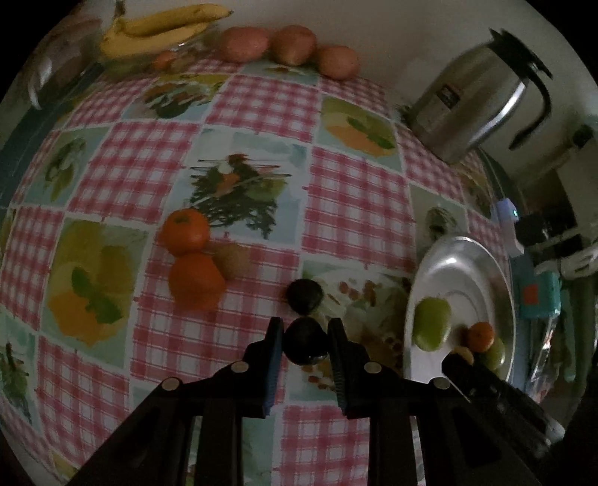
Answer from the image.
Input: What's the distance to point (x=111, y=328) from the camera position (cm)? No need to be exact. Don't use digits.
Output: Thirteen centimetres.
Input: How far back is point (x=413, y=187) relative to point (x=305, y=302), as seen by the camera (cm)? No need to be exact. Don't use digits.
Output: Nine centimetres.
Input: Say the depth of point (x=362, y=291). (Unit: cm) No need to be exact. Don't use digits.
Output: Twenty centimetres.
